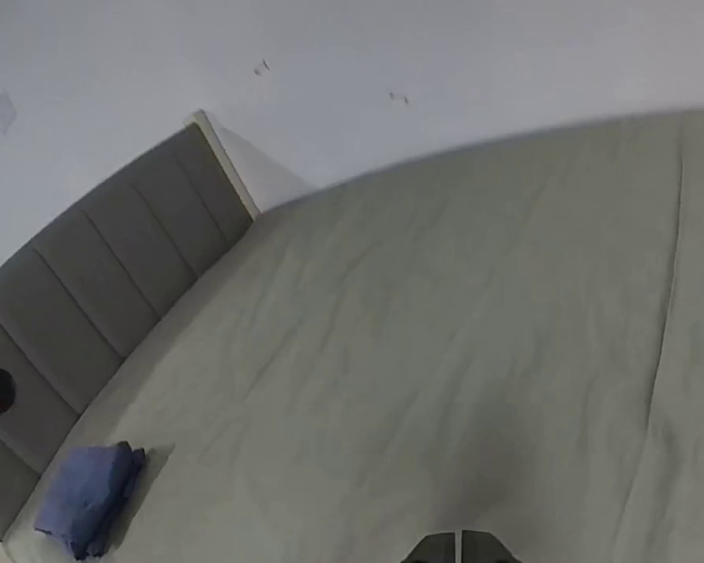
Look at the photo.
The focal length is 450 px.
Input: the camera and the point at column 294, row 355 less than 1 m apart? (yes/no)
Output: Yes.
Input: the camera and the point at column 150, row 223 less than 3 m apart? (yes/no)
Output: Yes.
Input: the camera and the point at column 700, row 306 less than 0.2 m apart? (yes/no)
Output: No.
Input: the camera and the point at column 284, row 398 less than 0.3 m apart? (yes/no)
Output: No.
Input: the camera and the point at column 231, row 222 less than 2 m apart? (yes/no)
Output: Yes.
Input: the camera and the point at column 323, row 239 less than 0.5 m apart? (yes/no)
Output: No.
